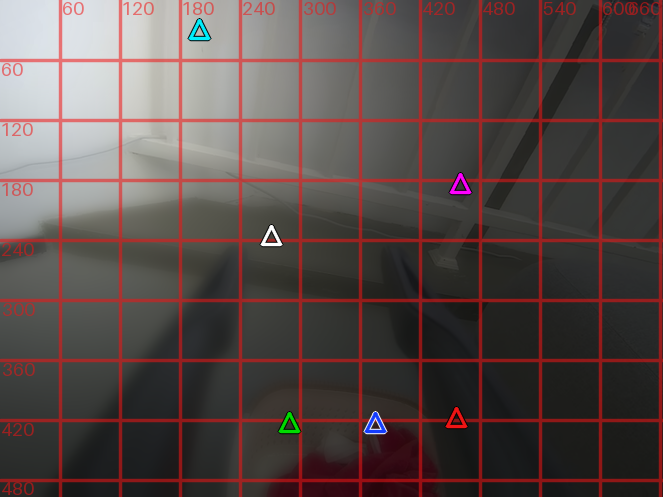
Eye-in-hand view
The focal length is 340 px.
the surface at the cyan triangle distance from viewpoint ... 69 centimetres
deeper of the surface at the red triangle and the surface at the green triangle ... The surface at the green triangle
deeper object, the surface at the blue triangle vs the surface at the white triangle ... The surface at the white triangle
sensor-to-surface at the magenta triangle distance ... 112 centimetres
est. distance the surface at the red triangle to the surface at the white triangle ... 85 centimetres
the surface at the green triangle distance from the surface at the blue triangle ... 13 centimetres
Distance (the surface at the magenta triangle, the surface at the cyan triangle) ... 87 centimetres
